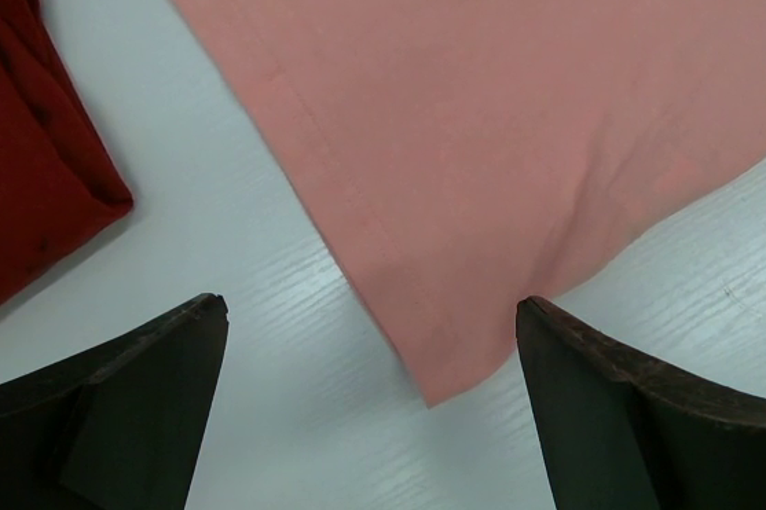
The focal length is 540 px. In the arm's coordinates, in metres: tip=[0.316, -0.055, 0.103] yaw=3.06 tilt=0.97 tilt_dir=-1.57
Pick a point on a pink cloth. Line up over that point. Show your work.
Pink cloth: at (487, 92)
Going straight down, the gripper lands at: (404, 296)
Error right in the image ≈ 0.038 m
Error up in the image ≈ 0.089 m
Image right, in the arm's axes = (cos(yaw), sin(yaw)) = (cos(3.06), sin(3.06)) = (-0.997, 0.082)
Image up, in the arm's axes = (-sin(yaw), cos(yaw)) = (-0.082, -0.997)
Move = error right × image right + error up × image up = 0.038 × (-0.997, 0.082) + 0.089 × (-0.082, -0.997) = (-0.045, -0.086) m
New position = tip + move = (0.316, -0.055) + (-0.045, -0.086) = (0.271, -0.141) m
Length of the move = √((-0.045)² + (-0.086)²) = 0.097 m
Lined up to begin with (within 0.02 m)? 0.097 ≥ 0.02, so no
